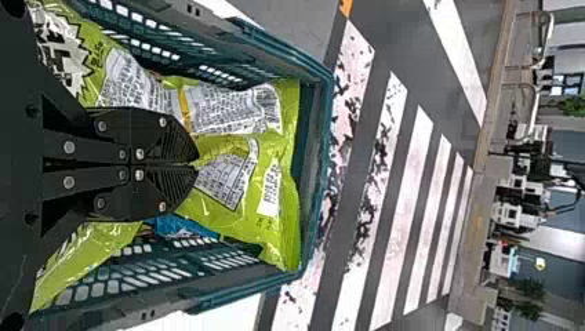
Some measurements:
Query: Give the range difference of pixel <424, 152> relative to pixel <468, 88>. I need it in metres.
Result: -1.10 m
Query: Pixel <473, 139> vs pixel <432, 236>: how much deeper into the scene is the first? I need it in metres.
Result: 1.15 m
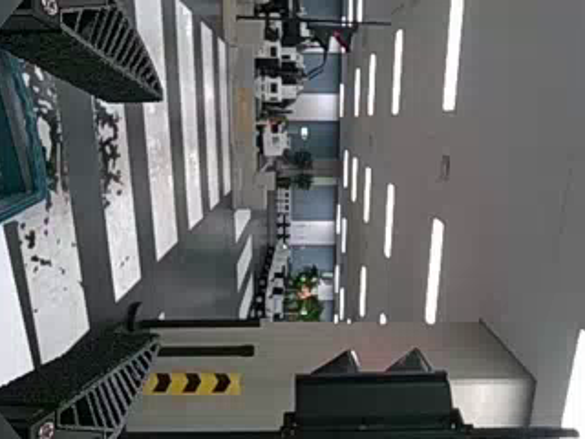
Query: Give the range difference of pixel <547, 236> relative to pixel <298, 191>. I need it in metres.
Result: -12.72 m
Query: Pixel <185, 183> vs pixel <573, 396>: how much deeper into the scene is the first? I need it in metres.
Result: 1.95 m
